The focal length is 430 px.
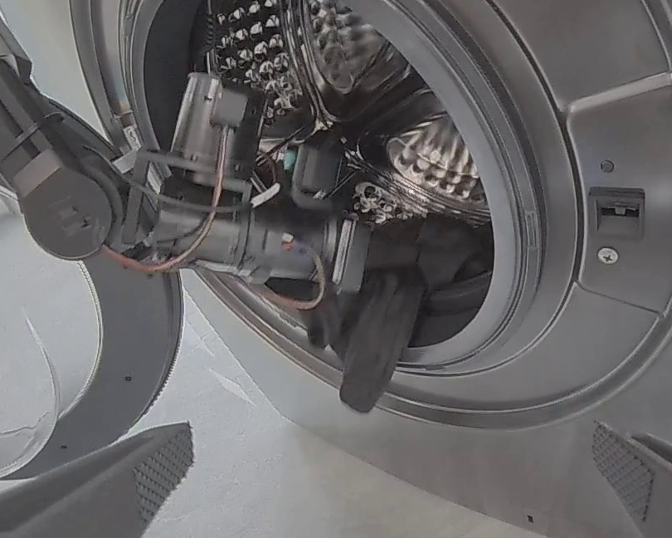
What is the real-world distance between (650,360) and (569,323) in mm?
45

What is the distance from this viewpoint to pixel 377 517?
0.547 meters

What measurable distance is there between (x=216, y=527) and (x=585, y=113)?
719 mm

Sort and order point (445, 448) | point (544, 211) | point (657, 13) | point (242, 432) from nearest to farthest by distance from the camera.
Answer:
point (657, 13) < point (544, 211) < point (445, 448) < point (242, 432)

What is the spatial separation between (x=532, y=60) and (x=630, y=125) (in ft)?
0.136

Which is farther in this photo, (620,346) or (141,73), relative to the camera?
(141,73)

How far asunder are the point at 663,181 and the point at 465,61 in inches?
3.35

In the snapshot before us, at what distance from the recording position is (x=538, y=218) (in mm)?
172

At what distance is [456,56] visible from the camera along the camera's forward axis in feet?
0.475

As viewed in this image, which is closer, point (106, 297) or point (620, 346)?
point (620, 346)

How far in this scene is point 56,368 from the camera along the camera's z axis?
0.372 meters

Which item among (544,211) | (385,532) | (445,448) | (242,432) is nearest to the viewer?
(544,211)

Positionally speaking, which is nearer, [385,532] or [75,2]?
[75,2]

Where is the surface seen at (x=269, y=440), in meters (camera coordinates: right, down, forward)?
(-0.114, 0.288, 0.711)

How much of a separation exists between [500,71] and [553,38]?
0.025 m

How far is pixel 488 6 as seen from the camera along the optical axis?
126 mm

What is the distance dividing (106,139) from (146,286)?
148 millimetres

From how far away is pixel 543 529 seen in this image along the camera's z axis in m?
0.415

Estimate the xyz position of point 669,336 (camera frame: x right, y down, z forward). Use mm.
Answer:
(148, 35, 162)

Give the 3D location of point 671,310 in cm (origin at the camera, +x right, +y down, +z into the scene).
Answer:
(14.2, 2.2, 15.4)

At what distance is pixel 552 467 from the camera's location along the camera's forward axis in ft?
0.993

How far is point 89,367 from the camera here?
427 millimetres

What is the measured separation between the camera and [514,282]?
20.4 centimetres
